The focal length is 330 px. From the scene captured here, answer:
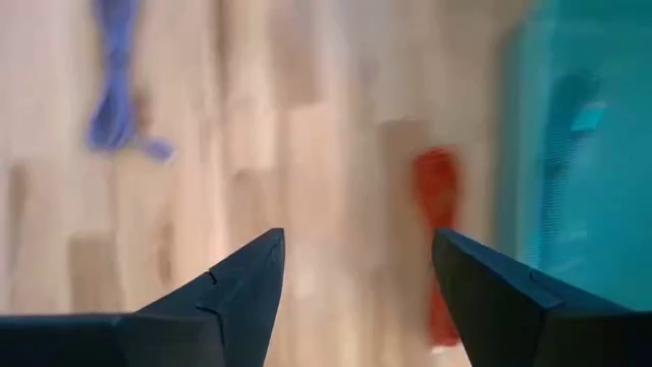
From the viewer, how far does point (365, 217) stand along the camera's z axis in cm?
27.0

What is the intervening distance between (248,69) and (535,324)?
0.266 meters

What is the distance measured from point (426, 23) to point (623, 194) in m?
0.212

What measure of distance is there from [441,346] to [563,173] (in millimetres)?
172

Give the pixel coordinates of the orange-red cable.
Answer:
(438,220)

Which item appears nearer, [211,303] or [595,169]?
[211,303]

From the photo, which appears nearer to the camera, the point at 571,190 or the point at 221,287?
the point at 221,287

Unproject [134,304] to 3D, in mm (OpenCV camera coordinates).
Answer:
(-162, 99, 270)

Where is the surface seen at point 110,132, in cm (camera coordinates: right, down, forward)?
(-18.1, -4.3, 26.7)

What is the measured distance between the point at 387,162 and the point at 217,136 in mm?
141

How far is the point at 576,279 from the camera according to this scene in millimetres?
267

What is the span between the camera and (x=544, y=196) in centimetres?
26.8

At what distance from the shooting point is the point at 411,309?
26.9 centimetres

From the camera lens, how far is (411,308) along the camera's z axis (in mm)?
269

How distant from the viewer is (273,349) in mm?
269

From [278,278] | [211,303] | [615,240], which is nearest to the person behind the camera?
[211,303]

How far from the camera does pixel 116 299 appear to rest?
27.0 cm

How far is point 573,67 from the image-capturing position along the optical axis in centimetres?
26.6
